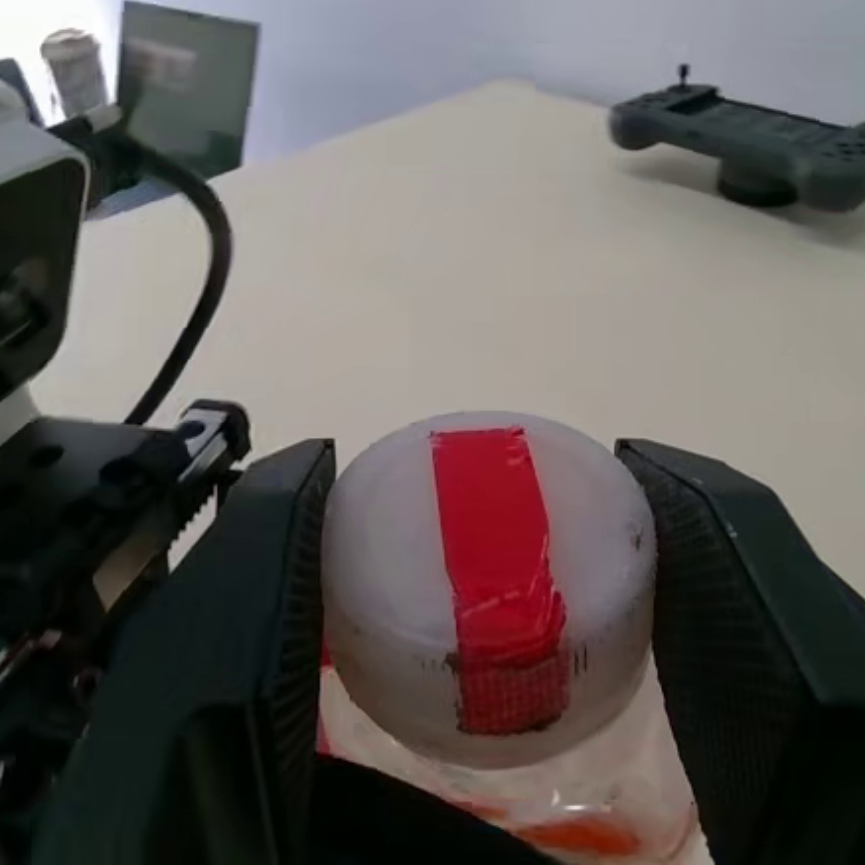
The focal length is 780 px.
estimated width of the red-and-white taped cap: 3 cm
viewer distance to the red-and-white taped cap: 8 cm
